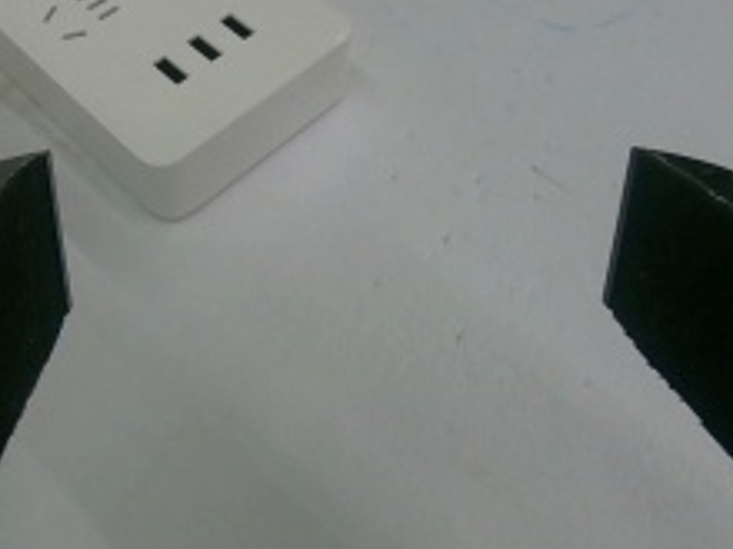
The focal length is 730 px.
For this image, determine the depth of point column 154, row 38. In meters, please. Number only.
0.221
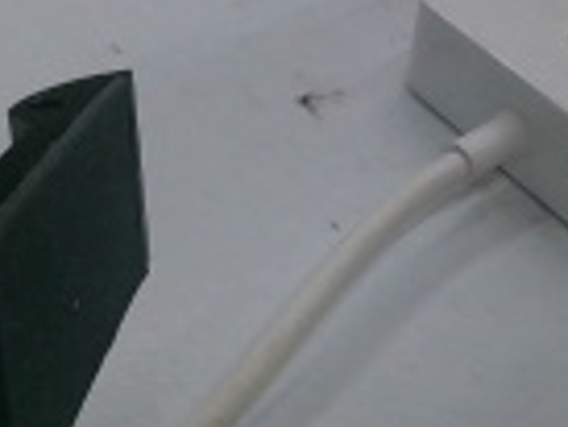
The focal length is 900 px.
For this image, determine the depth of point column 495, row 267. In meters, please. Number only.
0.202
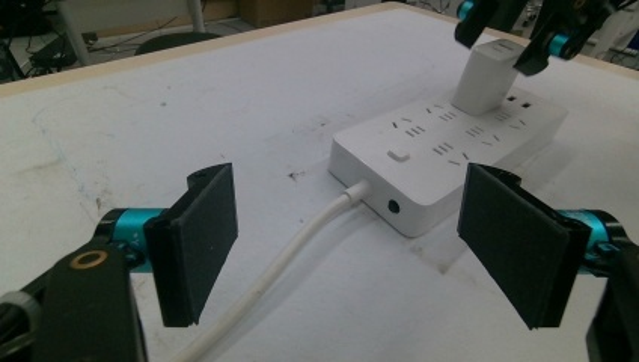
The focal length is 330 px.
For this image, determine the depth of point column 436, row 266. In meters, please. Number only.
0.191
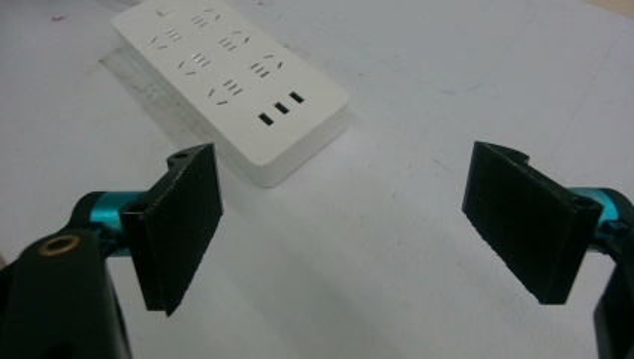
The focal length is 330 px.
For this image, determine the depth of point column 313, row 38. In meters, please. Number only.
0.306
